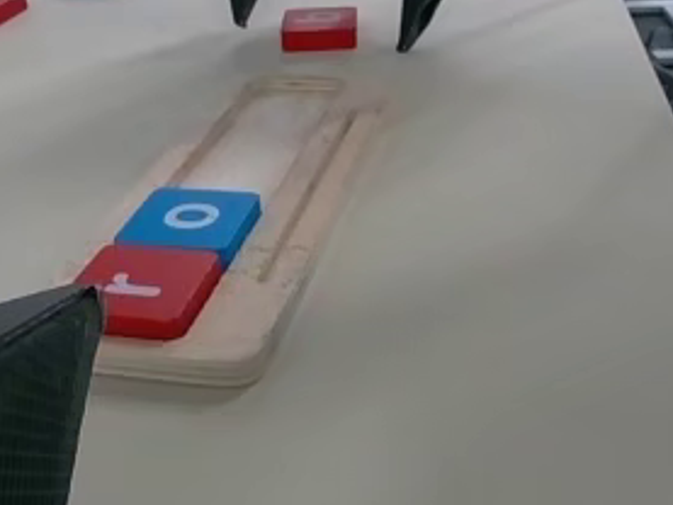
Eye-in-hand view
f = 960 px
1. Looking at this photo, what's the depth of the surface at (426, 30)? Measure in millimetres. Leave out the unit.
375
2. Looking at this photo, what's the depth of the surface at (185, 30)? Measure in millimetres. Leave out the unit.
397
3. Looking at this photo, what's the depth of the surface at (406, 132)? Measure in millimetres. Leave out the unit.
298
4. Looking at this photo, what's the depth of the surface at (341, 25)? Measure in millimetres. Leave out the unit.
361
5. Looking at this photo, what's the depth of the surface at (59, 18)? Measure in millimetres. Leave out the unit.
426
